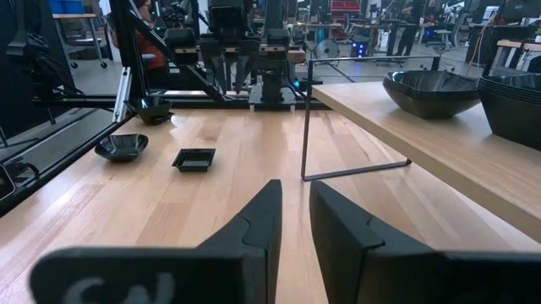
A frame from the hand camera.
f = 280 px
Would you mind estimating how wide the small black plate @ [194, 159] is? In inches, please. 2.6
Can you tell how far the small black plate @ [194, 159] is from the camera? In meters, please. 0.523
